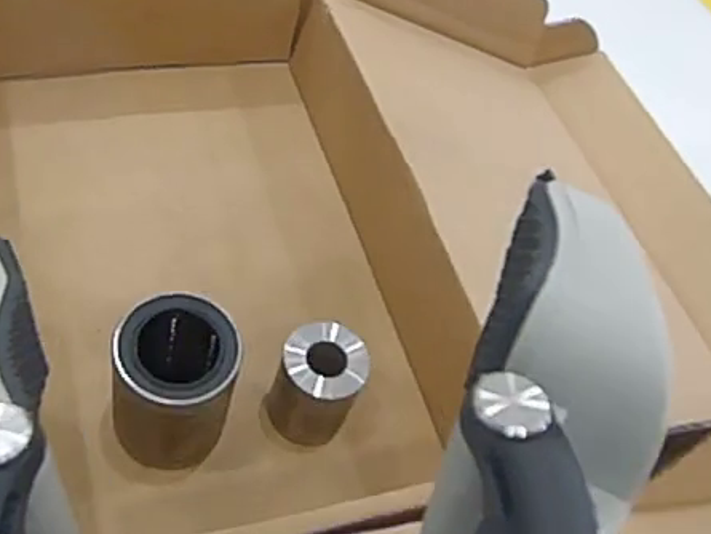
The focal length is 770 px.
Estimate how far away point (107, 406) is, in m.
0.36
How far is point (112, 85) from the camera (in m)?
0.48
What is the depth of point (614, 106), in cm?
56.5
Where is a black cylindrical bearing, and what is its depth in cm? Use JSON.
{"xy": [174, 350], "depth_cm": 32.6}
